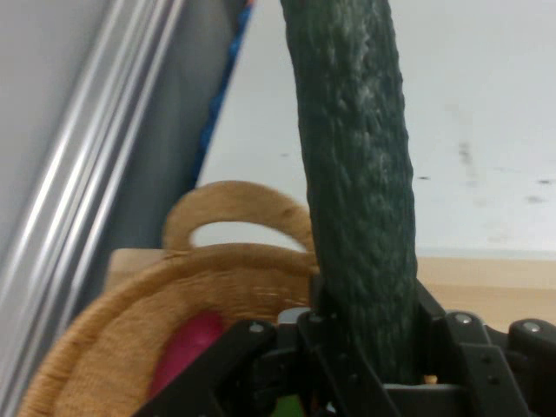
Compute the depth of pixel (x=492, y=101) in camera coordinates. Report lengths in cm. A rough figure will do. Use a full sentence. The estimated depth of pixel (x=492, y=101) from the camera is 45 cm.
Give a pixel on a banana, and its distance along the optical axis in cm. The camera can't see the banana from here.
Find the cucumber and give the pixel. (x=357, y=192)
For this image, determine the depth of pixel (x=332, y=76). Report lengths in cm. A rough figure will do. Use a full sentence. From where the picture was taken, pixel (x=332, y=76) is about 13 cm away.
